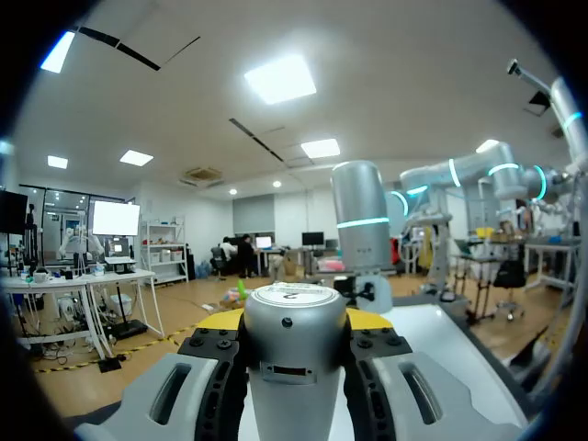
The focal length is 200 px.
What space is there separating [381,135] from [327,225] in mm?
2771

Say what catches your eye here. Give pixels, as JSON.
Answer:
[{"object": "smooth probe", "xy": [294, 303]}]

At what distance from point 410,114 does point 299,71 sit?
1.68 meters

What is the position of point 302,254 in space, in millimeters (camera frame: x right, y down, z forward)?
(110, 709, 4909)

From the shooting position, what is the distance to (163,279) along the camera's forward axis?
359.0cm

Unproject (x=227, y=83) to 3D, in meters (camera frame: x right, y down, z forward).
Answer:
(-0.744, -1.510, 1.530)

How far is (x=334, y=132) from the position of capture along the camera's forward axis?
9.054 ft

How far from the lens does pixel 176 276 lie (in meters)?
4.12

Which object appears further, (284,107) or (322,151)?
(322,151)

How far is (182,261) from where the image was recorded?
4.25 metres

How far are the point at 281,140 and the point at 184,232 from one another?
348.5 centimetres

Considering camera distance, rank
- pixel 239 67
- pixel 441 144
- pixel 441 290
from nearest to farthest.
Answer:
pixel 239 67, pixel 441 290, pixel 441 144

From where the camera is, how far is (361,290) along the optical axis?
1.006 feet

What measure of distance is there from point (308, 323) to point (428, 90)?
2.66 meters

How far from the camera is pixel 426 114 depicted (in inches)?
77.34

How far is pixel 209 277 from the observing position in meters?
4.97

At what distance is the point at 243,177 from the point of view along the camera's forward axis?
4.51 meters

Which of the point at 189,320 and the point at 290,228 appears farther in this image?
the point at 290,228
